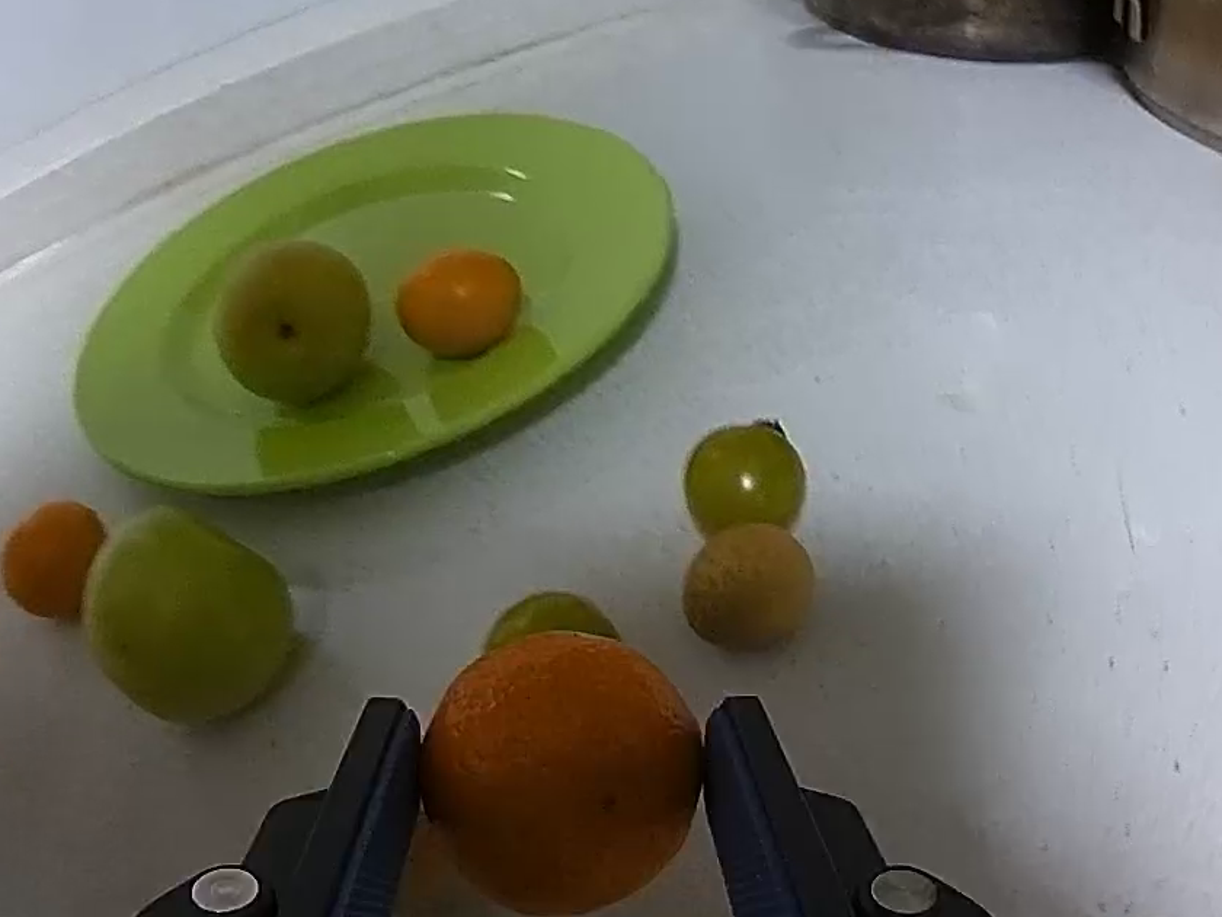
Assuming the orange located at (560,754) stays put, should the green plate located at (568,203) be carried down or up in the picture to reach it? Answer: down
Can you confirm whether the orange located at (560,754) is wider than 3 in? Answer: no
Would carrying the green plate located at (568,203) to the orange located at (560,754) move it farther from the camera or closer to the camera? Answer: closer
